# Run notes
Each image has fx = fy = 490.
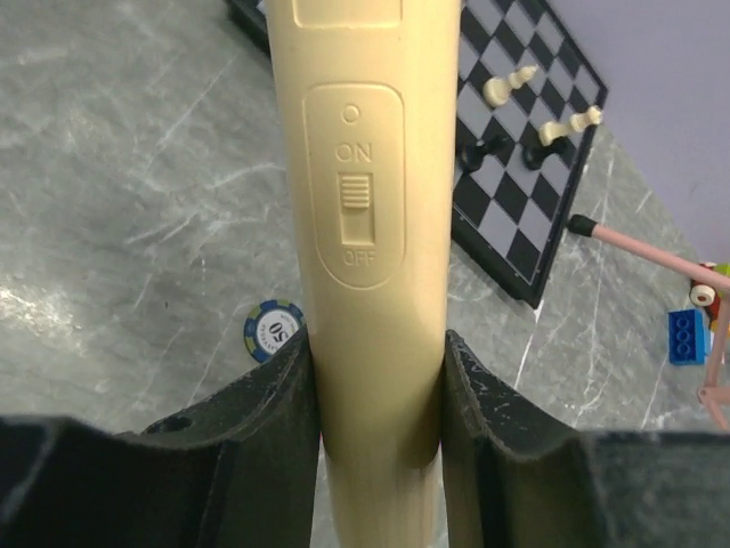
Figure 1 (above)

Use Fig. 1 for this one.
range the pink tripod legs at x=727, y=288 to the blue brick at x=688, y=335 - 6.4 inches.
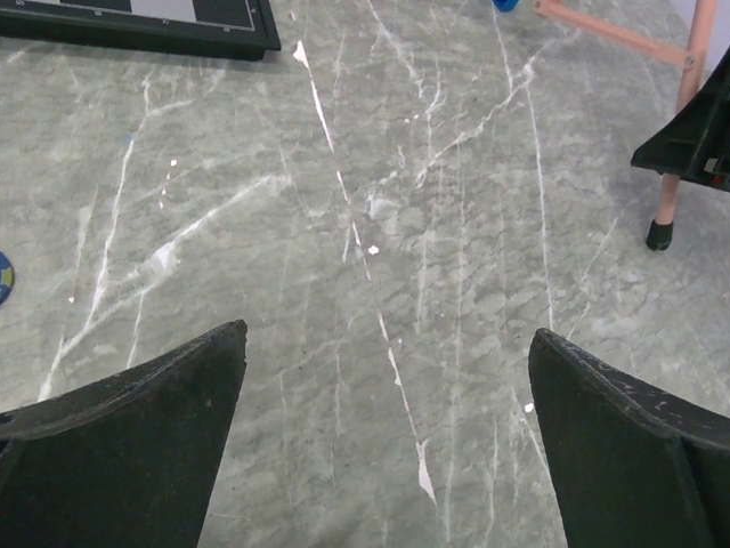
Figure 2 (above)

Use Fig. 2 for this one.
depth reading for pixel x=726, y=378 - 15.3 inches.
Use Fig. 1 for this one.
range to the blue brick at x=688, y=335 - 21.6 inches.
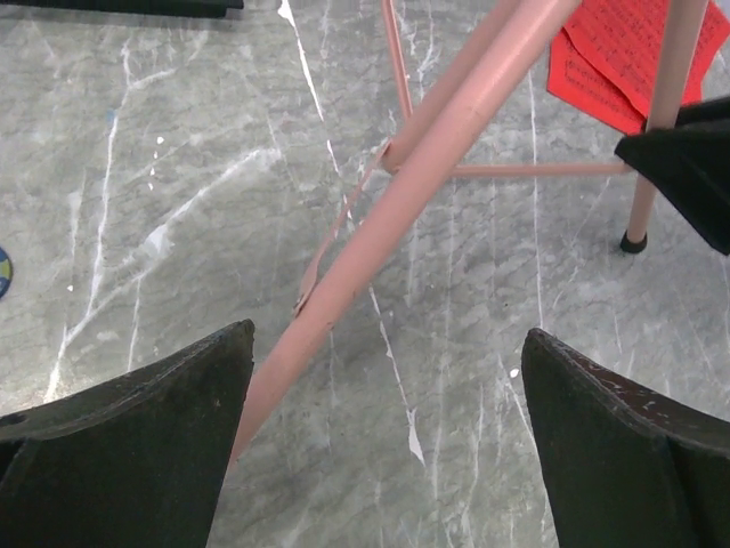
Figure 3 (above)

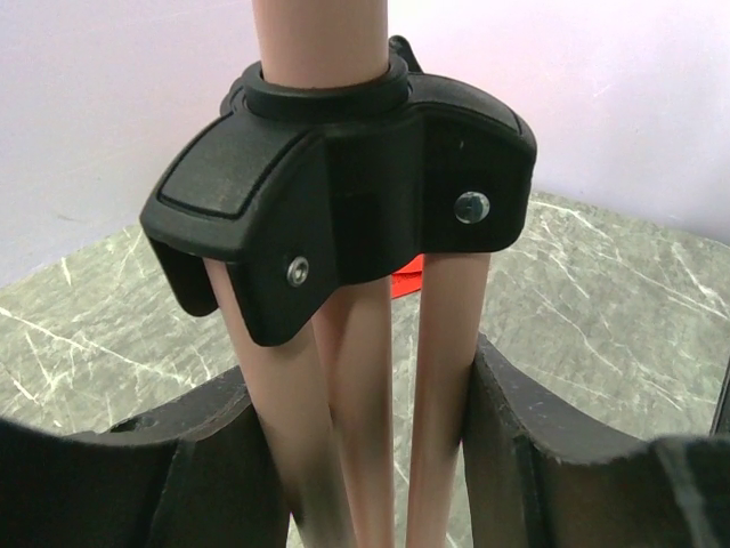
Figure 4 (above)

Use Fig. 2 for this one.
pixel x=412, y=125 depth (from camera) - 14.9 inches.
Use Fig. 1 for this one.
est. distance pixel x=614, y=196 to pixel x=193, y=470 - 23.5 inches.
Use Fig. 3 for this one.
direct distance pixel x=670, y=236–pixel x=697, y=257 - 1.5 inches.
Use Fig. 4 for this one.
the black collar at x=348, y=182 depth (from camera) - 2.9 inches.
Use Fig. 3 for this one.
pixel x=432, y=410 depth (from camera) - 11.8 inches.
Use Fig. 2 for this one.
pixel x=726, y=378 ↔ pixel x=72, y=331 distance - 18.5 inches.
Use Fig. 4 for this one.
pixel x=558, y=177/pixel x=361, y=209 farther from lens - Pixel x=558, y=177.
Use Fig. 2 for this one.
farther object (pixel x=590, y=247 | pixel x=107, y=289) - Pixel x=590, y=247.
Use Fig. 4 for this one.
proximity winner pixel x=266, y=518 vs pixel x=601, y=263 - Pixel x=266, y=518.
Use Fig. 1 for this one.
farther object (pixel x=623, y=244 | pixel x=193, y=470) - Pixel x=623, y=244.
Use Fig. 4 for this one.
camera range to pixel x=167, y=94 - 26.5 inches.
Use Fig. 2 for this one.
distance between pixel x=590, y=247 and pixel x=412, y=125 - 7.0 inches.
